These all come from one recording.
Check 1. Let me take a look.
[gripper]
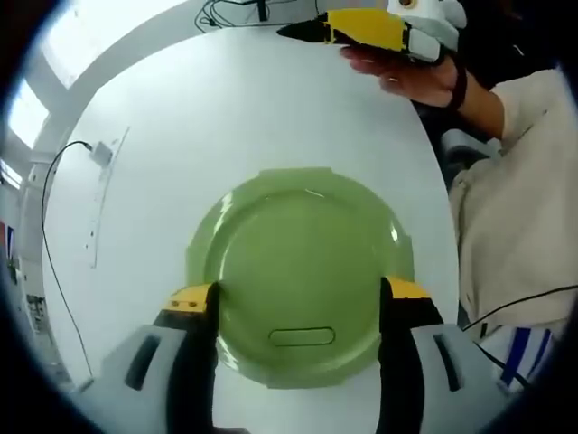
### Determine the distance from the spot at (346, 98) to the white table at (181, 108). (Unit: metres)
About 0.283 m

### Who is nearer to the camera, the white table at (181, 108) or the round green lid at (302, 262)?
The round green lid

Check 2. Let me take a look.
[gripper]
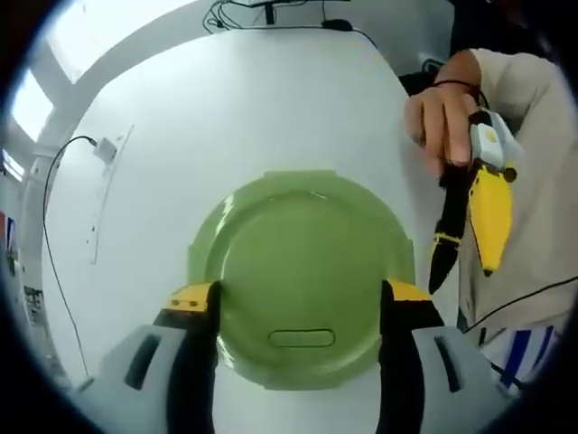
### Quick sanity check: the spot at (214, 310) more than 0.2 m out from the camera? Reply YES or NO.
NO

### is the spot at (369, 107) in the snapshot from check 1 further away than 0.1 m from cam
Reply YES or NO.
YES

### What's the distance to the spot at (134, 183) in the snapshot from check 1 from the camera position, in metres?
About 0.220 m

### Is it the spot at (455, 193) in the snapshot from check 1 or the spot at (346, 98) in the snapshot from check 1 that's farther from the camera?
The spot at (455, 193) in the snapshot from check 1

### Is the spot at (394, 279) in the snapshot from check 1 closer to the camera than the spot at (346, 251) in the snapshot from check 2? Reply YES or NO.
YES

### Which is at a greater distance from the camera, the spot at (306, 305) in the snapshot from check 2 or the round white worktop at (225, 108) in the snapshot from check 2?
The round white worktop at (225, 108) in the snapshot from check 2

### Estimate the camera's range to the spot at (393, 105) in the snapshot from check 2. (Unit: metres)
About 0.263 m

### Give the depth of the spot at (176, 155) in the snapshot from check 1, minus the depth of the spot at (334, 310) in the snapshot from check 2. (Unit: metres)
0.119 m

